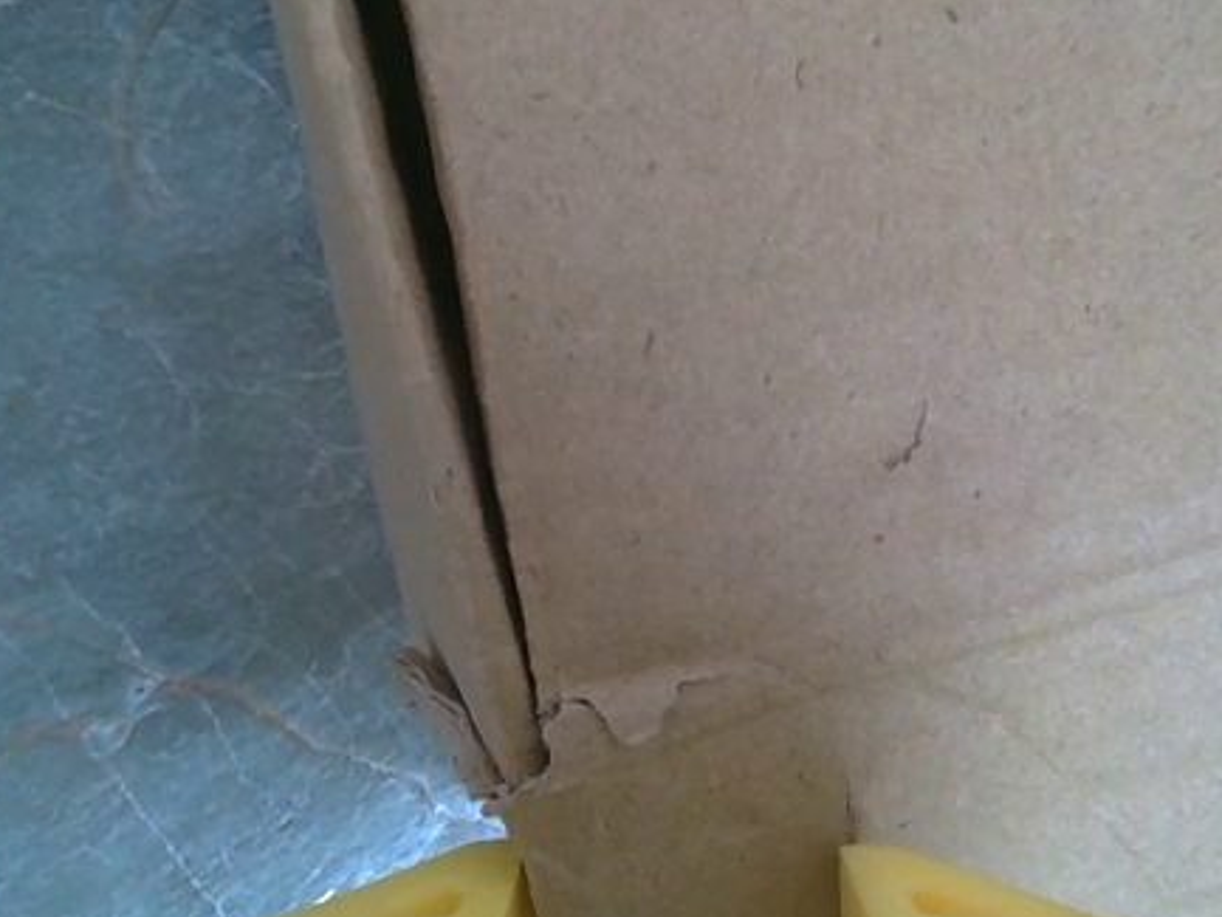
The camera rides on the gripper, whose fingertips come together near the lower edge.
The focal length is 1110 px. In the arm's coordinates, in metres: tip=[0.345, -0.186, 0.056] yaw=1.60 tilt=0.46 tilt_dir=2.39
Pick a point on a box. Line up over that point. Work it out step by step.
Box: at (963, 280)
Going straight down, the gripper lands at: (686, 898)
Offset right in the image ≈ 0.019 m
Offset up in the image ≈ 0.050 m
Image right, in the arm's axes = (cos(yaw), sin(yaw)) = (cos(1.60), sin(1.60)) = (-0.029, 1.000)
Image up, in the arm's axes = (-sin(yaw), cos(yaw)) = (-1.000, -0.029)
Move = offset right × image right + offset up × image up = 0.019 × (-0.029, 1.000) + 0.050 × (-1.000, -0.029) = (-0.051, 0.018) m
New position = tip + move = (0.345, -0.186) + (-0.051, 0.018) = (0.294, -0.168) m
Length of the move = √((-0.051)² + 0.018²) = 0.054 m
Lined up before the move (within 0.02 m)? 0.054 ≥ 0.02, so no
